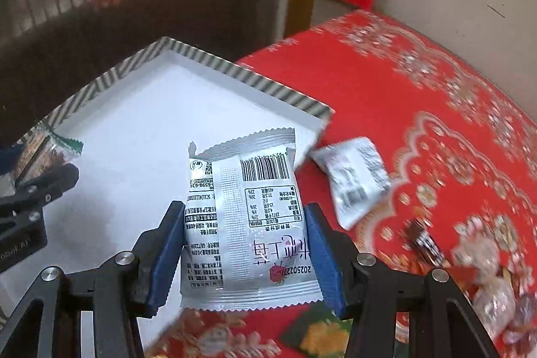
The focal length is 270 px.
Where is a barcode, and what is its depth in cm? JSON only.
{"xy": [260, 168], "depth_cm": 11.8}
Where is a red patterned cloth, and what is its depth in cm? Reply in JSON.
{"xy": [465, 160], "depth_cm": 24.7}
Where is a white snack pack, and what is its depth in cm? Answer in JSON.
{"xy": [246, 251], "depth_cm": 10.1}
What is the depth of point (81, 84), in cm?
38.5
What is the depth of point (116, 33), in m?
0.384
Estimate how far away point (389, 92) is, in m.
0.316
